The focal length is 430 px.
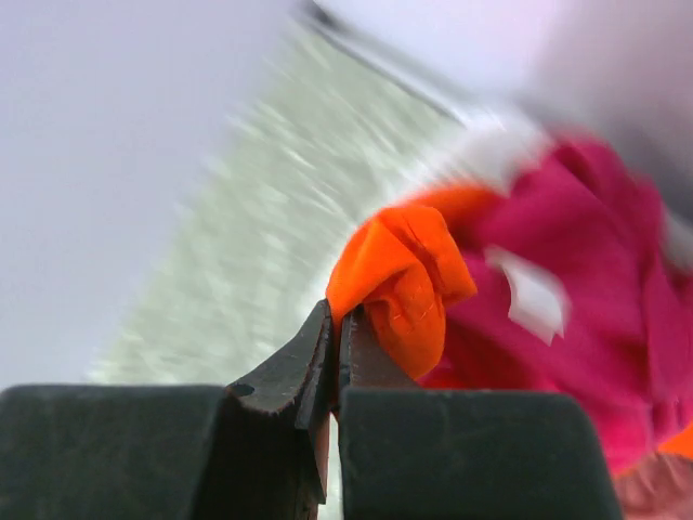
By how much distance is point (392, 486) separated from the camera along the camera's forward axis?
0.029 m

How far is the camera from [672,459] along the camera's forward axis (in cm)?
29.2

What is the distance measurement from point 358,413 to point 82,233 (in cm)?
68.6

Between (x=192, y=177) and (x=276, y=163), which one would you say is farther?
(x=192, y=177)

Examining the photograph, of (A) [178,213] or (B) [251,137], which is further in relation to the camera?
(A) [178,213]

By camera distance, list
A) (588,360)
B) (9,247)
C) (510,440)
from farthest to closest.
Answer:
(9,247) → (588,360) → (510,440)

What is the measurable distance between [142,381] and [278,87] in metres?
0.509

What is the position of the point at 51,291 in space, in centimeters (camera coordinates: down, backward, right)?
(5.0, -62.3, -45.0)

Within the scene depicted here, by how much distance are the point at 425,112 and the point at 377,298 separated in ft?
1.308

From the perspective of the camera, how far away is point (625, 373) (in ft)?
0.727

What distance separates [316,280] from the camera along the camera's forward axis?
0.532 m

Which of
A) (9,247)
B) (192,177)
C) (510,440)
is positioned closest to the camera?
(510,440)

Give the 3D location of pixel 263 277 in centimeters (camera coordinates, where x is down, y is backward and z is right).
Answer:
(2.7, -57.7, -12.4)

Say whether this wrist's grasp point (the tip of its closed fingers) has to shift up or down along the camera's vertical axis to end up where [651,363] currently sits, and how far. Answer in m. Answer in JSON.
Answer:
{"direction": "down", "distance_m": 0.037}

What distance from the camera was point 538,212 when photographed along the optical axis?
242 mm

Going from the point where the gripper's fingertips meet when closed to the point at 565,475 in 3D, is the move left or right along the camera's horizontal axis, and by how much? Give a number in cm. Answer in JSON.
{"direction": "right", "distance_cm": 2.0}

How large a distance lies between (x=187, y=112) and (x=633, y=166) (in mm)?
533

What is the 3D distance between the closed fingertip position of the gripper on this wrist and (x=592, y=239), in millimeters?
170

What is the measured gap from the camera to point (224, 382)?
59.4 cm

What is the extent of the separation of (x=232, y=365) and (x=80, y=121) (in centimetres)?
36.0

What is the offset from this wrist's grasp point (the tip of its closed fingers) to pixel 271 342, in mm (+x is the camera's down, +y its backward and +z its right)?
(93, -410, -105)

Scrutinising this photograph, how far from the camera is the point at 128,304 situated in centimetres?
72.5

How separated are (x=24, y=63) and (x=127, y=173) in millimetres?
175

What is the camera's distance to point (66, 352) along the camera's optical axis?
0.716 meters

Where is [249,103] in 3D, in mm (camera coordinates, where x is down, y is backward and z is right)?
(-227, -623, -155)

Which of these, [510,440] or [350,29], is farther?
[350,29]

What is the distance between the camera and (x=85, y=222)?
0.590 metres
